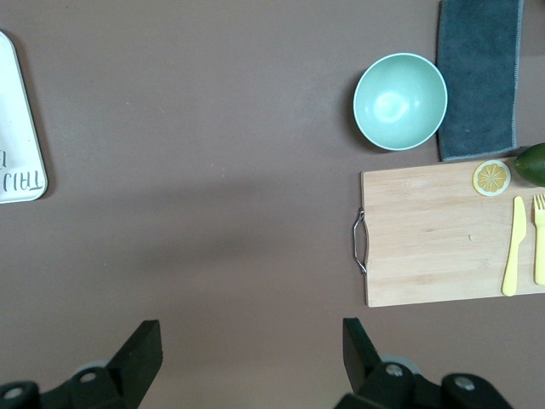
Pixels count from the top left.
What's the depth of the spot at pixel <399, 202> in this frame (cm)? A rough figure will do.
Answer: 53 cm.
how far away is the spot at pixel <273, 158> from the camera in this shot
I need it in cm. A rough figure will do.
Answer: 53 cm.
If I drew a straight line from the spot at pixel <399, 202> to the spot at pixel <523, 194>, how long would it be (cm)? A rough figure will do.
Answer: 20 cm.
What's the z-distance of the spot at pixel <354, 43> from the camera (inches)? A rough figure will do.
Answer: 20 in.
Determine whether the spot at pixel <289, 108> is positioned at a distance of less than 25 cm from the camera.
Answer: Nope.
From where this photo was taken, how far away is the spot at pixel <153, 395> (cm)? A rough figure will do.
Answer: 62 cm.
